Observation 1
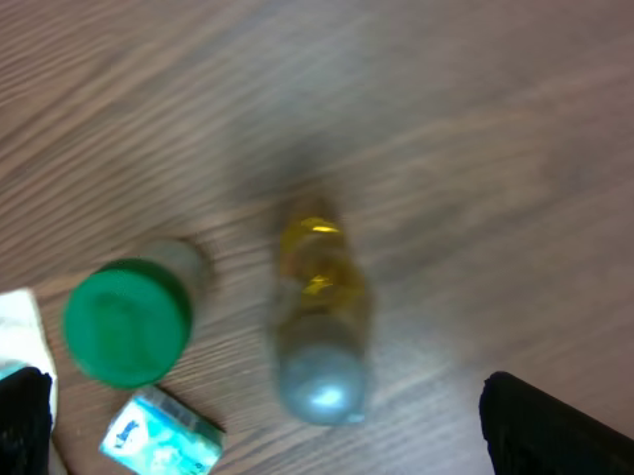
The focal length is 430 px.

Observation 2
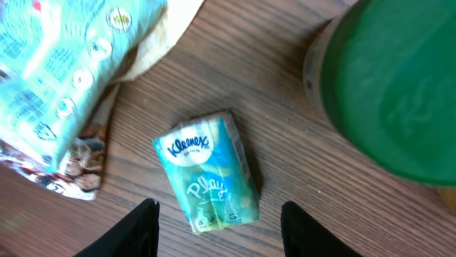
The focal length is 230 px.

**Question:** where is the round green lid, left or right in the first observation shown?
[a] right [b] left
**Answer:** [b]

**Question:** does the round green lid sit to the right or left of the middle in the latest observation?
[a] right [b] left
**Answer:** [a]

